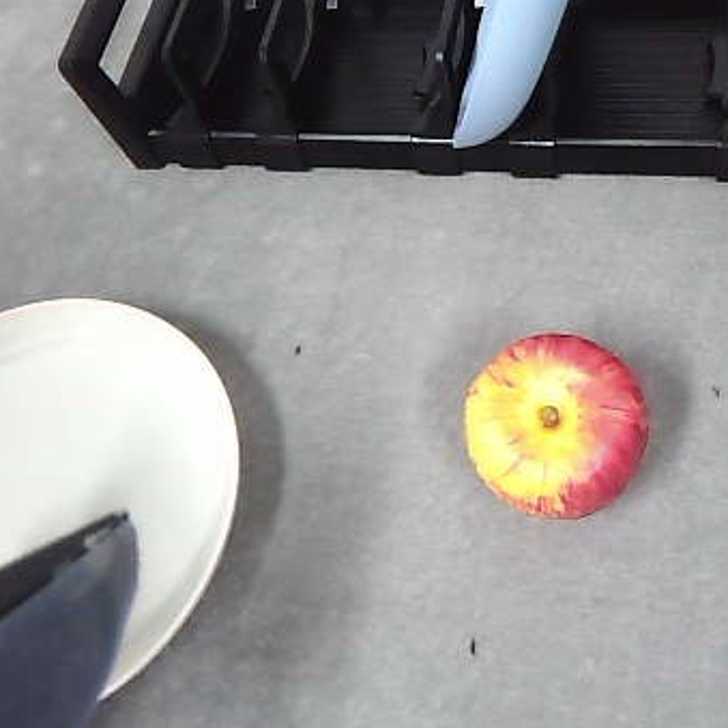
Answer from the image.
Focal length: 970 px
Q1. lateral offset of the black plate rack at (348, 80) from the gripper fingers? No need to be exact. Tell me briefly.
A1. About 8 cm to the left, I think.

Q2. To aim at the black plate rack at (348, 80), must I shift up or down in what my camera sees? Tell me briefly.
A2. Move the hand up.

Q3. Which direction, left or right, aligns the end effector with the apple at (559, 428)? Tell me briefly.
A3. Right, I think.

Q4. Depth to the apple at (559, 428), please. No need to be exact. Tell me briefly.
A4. 36 cm.

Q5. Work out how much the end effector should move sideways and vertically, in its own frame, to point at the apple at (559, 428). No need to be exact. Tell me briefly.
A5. Move 3 cm to the right and 8 cm down.

